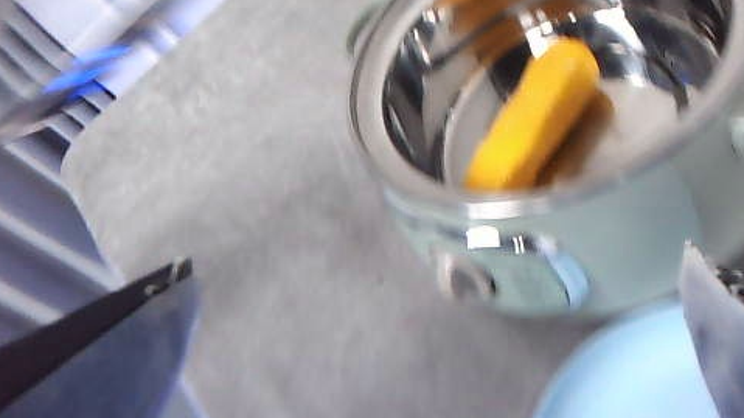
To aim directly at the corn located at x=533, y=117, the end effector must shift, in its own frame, down.
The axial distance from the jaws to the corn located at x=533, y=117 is 27.9 centimeters.
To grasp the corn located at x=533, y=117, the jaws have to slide right.
